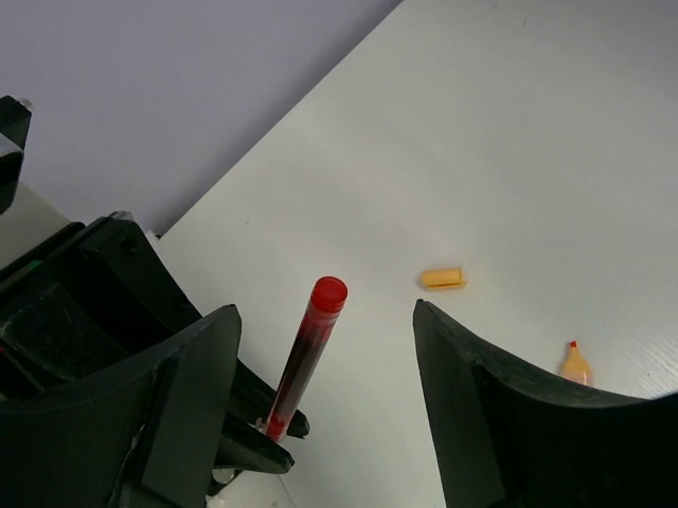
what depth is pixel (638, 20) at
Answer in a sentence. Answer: Pixel (638, 20) appears at a camera distance of 17.6 in.
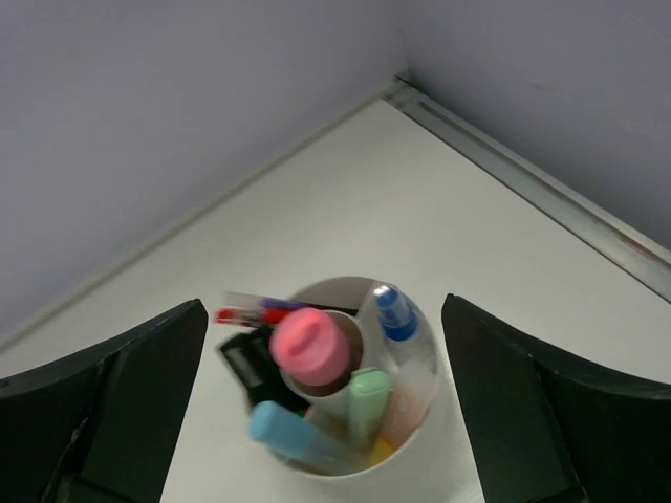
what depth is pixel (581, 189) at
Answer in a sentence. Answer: Pixel (581, 189) appears at a camera distance of 17.6 in.
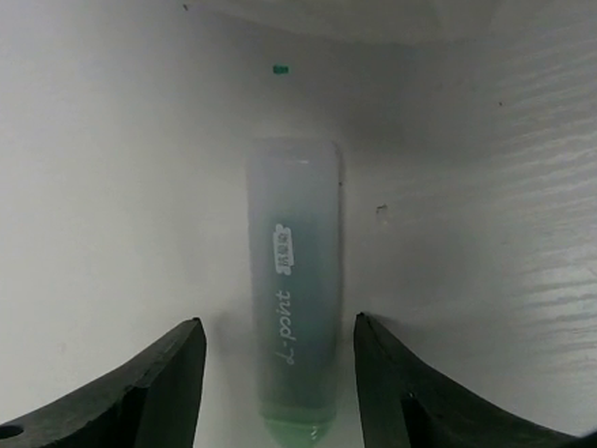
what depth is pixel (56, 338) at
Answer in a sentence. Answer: Pixel (56, 338) appears at a camera distance of 7.2 in.
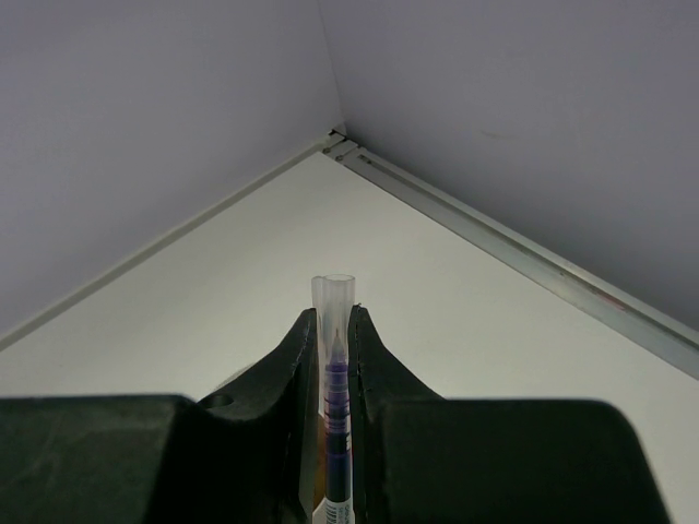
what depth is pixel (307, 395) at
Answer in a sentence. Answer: Pixel (307, 395) appears at a camera distance of 3.8 in.
